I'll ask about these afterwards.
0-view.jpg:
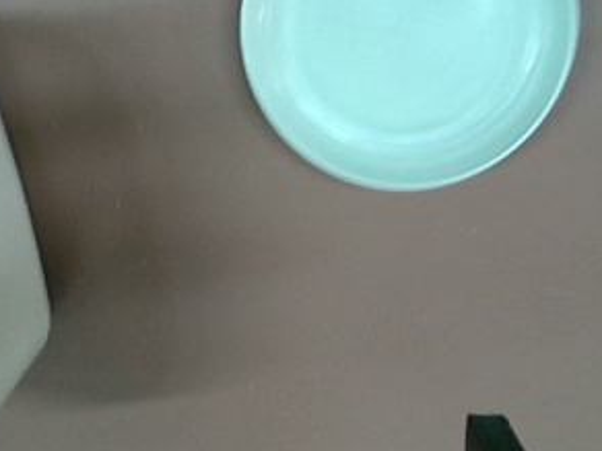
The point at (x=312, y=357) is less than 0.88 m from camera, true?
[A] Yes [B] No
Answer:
A
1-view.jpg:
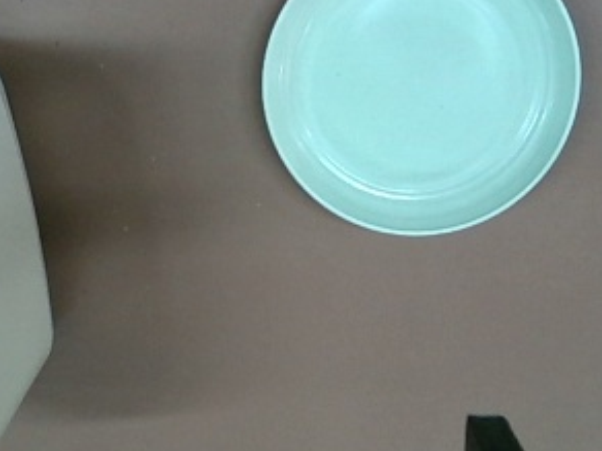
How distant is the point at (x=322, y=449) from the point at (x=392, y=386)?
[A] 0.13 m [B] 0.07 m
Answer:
B
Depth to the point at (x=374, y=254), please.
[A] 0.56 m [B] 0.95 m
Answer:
A
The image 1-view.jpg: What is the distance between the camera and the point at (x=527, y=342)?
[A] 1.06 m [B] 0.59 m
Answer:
B
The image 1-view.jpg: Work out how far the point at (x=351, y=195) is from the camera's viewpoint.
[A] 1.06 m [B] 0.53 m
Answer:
B
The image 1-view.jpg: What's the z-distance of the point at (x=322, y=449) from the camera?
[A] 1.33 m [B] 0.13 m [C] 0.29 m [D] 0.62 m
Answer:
D
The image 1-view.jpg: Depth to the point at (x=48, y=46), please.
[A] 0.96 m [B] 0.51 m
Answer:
B
